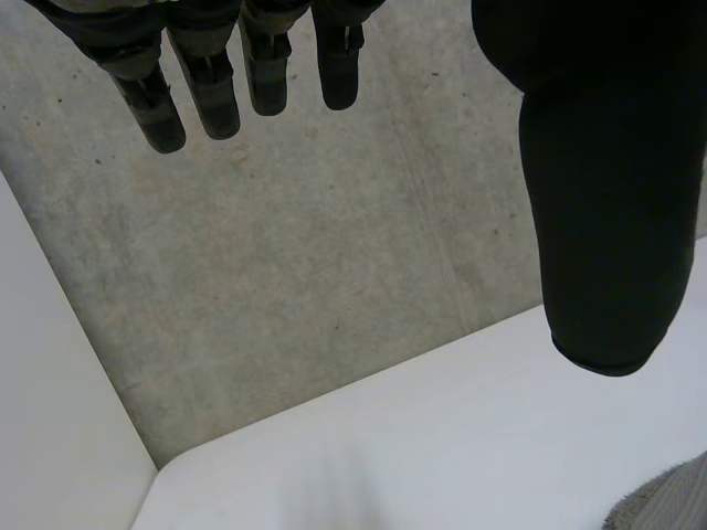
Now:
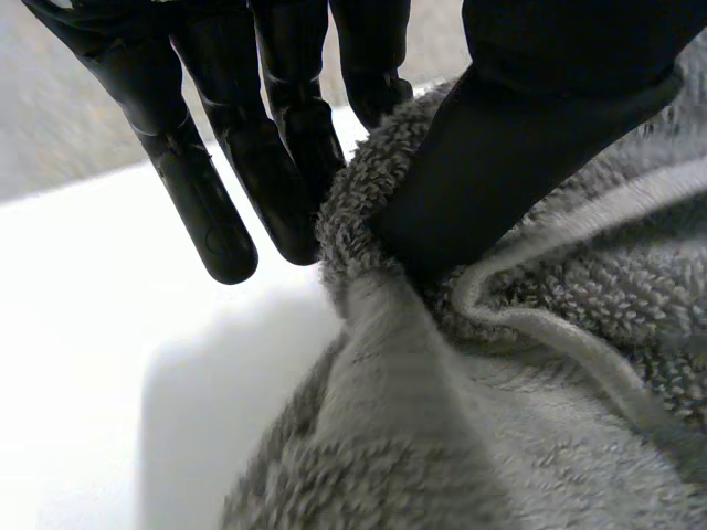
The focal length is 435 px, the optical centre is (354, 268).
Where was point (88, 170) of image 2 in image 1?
[291, 401]
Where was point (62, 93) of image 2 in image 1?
[278, 356]
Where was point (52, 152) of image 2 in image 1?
[270, 393]
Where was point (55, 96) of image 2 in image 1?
[275, 358]
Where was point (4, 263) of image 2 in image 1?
[259, 498]
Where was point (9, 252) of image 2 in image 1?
[258, 486]
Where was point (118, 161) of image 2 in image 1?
[309, 394]
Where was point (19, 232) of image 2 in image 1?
[259, 466]
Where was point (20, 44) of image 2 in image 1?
[259, 332]
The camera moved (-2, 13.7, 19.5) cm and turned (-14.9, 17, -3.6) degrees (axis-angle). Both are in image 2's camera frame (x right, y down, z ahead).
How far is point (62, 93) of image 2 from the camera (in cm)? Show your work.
In image 1: (278, 356)
Lens distortion: small
Without the rotation = (278, 356) rotated by (14.9, -17, 3.6) degrees = (133, 234)
Shift in y = 234 - 93 = 141 px
Pixels from centre = 234 - 268 = -34 px
Depth = (focal length * move down - pixels from centre * move ahead) / shift = (435 * 13.7 - (-34) * 19.5) / 141 = (5959.5 - (-663)) / 141 = 6622.5 / 141 = 47.0 cm
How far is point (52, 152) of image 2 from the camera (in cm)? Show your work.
In image 1: (270, 393)
Lens distortion: small
Without the rotation = (270, 393) rotated by (14.9, -17, 3.6) degrees = (125, 273)
Shift in y = 273 - 152 = 121 px
Pixels from centre = 273 - 268 = 5 px
Depth = (focal length * move down - pixels from centre * move ahead) / shift = (435 * 13.7 - 5 * 19.5) / 121 = (5959.5 - 97.5) / 121 = 5862 / 121 = 48.4 cm
